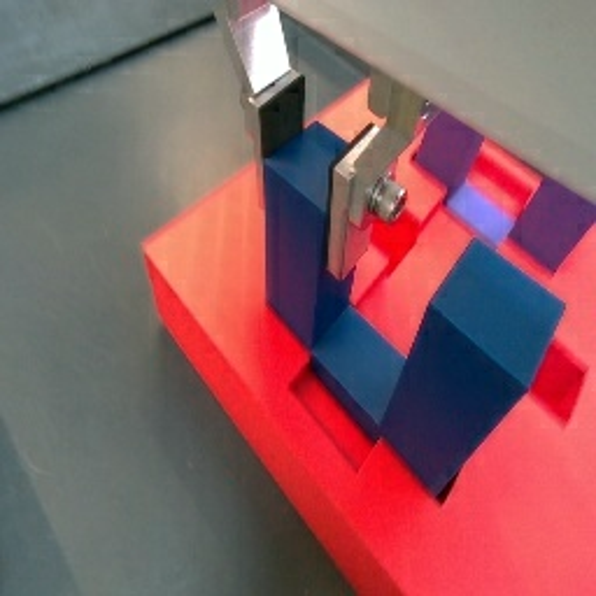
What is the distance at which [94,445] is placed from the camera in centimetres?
19.5

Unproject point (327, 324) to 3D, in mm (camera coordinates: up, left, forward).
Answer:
(-10, -17, 175)

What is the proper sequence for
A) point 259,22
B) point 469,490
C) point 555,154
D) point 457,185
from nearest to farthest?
point 555,154, point 259,22, point 469,490, point 457,185

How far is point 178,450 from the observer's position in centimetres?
19.8

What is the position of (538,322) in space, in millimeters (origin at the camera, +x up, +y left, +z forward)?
(-6, -73, 106)

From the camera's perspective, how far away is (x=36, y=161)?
0.930 feet

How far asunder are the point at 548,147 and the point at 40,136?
0.352 meters

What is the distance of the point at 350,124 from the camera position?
0.260 m

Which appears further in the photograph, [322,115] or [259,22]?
[322,115]

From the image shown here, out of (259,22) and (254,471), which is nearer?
(259,22)

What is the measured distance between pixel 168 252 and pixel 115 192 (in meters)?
0.121

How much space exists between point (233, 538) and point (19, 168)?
0.264 m

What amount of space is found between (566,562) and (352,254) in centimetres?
12.6

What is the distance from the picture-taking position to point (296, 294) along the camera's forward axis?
160mm

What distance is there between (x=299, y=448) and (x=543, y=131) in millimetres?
121

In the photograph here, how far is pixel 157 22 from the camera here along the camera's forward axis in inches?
14.66

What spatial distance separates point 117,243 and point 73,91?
0.151 m

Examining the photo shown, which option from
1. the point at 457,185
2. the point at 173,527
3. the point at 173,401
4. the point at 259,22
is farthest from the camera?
the point at 457,185

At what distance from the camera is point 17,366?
0.209 m

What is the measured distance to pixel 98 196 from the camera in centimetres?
27.4

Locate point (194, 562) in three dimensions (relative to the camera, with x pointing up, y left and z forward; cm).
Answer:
(-9.7, 4.7, 17.6)

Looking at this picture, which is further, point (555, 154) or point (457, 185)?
point (457, 185)

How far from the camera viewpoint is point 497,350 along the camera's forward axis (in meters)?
0.101
